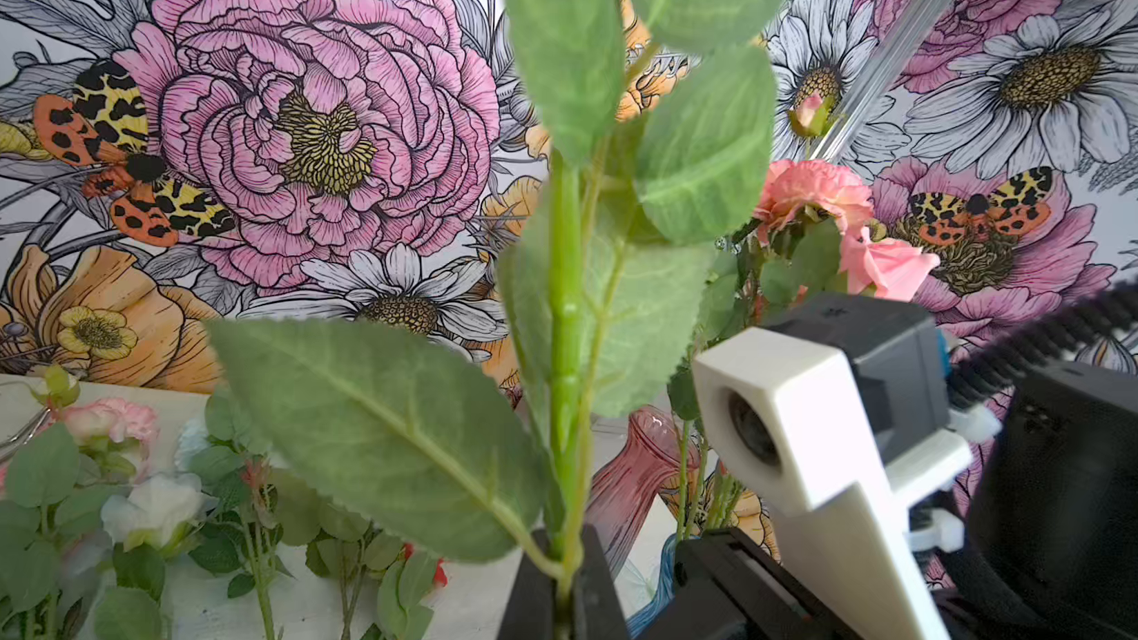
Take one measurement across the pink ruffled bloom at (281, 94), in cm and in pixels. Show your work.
Real size ≈ 29.7 cm
Opposite edges: (150, 147), (457, 24)
Apparent size = √((457 - 150)² + (147 - 24)²) = 331 px
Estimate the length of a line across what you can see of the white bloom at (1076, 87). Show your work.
Real size ≈ 17.2 cm
Opposite edges: (1065, 30), (1091, 156)
Apparent size = √((1091 - 1065)² + (156 - 30)²) = 129 px
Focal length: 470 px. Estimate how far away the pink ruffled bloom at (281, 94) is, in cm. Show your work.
Depth = focal length · real size / apparent size = 470 · 29.7 / 331 = 42.2 cm
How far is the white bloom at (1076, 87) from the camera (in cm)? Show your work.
Depth = focal length · real size / apparent size = 470 · 17.2 / 129 = 62.7 cm
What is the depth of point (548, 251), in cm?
8.0
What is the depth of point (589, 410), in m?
0.083
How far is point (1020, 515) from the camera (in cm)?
13.3
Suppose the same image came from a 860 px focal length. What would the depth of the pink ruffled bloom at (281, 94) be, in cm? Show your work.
Depth = focal length · real size / apparent size = 860 · 29.7 / 331 = 77.2 cm
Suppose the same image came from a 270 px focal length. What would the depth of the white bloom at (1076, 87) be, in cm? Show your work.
Depth = focal length · real size / apparent size = 270 · 17.2 / 129 = 36.0 cm
